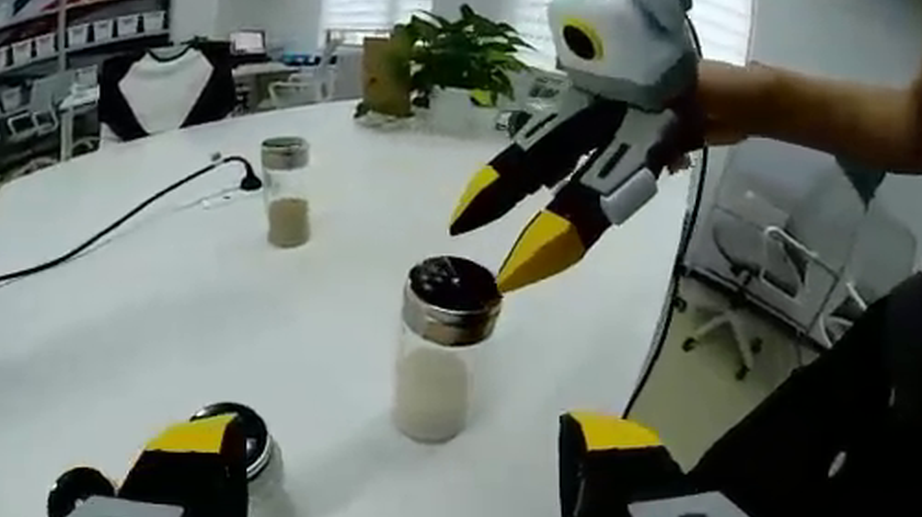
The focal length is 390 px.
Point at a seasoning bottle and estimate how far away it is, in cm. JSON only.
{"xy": [449, 295], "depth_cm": 19.4}
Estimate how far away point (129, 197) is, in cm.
53.1
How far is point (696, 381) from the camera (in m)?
1.237
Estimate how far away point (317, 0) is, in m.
3.593
